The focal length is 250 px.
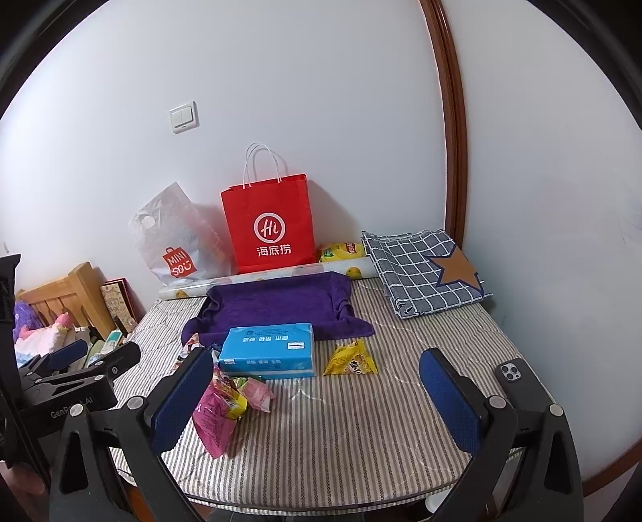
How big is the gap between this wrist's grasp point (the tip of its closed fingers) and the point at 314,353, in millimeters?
291

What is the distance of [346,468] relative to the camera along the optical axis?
246 millimetres

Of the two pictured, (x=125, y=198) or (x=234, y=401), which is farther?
(x=125, y=198)

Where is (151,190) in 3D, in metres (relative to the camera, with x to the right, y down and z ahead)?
(-0.549, -0.292, 0.645)

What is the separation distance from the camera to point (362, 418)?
31.1cm

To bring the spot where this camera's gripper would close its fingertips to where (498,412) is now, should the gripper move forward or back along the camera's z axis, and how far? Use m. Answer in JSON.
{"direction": "back", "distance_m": 0.073}

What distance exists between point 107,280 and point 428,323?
1.21m

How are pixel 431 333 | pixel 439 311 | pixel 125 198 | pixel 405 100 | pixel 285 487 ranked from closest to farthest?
pixel 285 487 < pixel 431 333 < pixel 439 311 < pixel 405 100 < pixel 125 198

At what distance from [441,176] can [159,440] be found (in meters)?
0.85

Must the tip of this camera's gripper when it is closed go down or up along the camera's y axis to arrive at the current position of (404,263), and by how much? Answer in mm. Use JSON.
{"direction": "up", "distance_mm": 77}

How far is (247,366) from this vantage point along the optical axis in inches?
14.70

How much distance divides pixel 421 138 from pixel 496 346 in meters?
0.60

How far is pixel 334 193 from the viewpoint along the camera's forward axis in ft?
2.30

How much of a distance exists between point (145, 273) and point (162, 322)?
37.1cm

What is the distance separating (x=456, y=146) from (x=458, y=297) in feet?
1.52

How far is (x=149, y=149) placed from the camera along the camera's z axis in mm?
575

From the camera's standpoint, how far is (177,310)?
608 mm

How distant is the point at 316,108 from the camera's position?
1.857ft

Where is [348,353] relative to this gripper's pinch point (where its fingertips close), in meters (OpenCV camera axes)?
(0.048, 0.079, 0.240)

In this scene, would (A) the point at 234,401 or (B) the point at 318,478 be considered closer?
(B) the point at 318,478

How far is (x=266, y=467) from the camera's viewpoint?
25.2 cm

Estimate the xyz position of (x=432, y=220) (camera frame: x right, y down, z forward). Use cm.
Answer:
(38.9, -19.8, 74.9)

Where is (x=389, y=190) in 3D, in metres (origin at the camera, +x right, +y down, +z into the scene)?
(0.220, -0.269, 0.699)

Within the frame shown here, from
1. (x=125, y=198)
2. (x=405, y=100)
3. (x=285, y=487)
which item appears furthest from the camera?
(x=125, y=198)

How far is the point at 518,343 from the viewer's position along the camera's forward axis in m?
0.45

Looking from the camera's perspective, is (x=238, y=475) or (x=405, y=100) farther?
(x=405, y=100)

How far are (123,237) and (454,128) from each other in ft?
3.93
